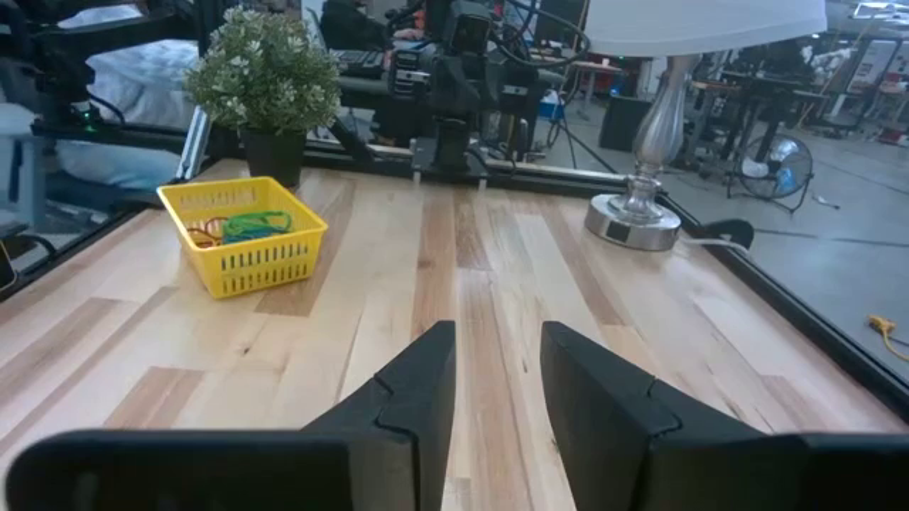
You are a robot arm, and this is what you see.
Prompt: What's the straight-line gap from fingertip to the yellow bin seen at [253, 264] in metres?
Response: ~0.338 metres

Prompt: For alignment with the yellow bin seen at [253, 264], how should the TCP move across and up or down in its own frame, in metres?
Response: left: 0.185 metres / down: 0.087 metres

